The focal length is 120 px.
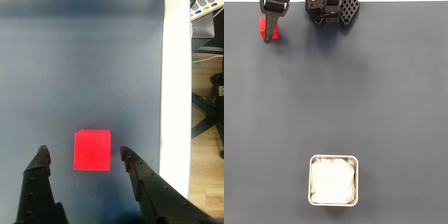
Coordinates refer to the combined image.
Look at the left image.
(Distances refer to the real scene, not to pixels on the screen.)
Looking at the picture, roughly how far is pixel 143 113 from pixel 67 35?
0.146 meters

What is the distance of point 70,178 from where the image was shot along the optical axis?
0.519 ft

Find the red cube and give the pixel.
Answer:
(91,149)

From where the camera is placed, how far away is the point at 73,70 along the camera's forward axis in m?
0.161

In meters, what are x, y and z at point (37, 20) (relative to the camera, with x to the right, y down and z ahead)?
(-0.101, -0.125, 0.158)

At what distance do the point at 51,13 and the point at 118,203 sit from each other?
0.881ft

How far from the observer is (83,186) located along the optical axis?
0.159m

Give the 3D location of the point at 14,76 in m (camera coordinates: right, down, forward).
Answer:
(-0.131, -0.047, 0.154)

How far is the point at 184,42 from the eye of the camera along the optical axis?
0.573ft

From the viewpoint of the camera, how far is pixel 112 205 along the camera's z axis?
162 millimetres

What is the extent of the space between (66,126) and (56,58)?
0.305 ft

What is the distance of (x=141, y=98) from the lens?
0.168 metres

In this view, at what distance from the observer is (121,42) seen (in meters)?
0.168

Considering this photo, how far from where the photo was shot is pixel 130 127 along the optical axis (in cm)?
16.6

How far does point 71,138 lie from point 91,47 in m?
0.124
